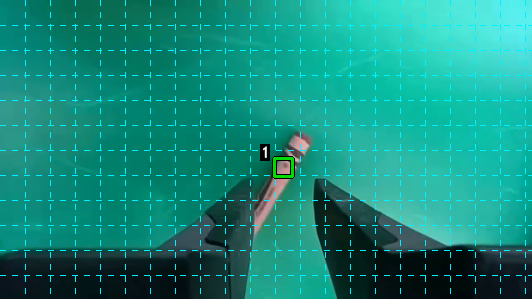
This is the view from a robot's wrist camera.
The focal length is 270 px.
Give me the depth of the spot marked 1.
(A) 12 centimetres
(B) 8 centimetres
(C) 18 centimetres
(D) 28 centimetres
(A) 12 centimetres
